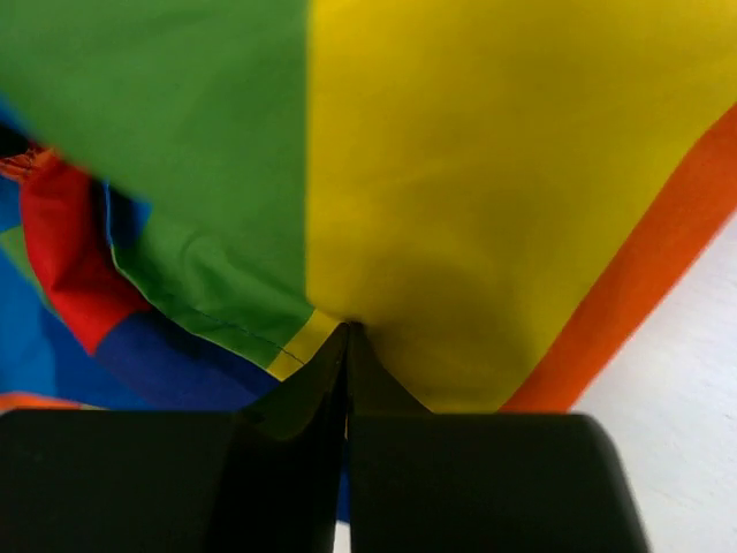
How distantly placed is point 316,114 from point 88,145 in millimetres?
70

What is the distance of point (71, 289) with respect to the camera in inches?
5.58

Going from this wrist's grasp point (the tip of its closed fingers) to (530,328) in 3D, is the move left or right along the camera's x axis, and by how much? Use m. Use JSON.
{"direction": "right", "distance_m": 0.053}

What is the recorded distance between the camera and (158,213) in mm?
143

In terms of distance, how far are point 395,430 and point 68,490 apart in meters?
0.023

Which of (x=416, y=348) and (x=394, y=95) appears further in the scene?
(x=416, y=348)

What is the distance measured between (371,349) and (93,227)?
101 millimetres

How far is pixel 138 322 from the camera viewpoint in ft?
0.477

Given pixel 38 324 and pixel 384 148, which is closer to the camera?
pixel 384 148

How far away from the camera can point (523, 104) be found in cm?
10.6

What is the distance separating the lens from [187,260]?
144mm

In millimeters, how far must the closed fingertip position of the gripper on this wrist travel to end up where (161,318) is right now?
63

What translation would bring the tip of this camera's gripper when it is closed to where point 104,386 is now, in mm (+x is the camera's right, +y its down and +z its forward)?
(-107, 28, 43)

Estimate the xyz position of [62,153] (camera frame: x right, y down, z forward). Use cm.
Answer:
(-9.2, -3.9, 13.4)

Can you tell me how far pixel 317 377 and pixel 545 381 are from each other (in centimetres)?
7.4

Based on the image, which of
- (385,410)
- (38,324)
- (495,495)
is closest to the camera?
(495,495)

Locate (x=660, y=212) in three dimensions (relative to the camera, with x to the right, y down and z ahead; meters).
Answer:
(0.072, -0.017, 0.109)

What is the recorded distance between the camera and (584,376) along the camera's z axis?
5.18 inches

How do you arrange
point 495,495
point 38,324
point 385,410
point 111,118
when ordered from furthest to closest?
point 38,324 > point 111,118 > point 385,410 > point 495,495

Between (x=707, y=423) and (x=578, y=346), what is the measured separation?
0.054 m

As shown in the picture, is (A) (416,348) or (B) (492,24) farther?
(A) (416,348)

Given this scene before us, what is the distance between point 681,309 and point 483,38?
0.089 m

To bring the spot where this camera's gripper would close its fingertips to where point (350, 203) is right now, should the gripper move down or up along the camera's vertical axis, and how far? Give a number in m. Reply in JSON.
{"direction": "up", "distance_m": 0.039}

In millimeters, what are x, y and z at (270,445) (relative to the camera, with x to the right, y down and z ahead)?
(-9, 15, 42)

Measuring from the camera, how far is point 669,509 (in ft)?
0.530

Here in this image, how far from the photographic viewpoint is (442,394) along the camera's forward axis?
14.1 centimetres

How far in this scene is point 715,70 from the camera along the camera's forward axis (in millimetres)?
94
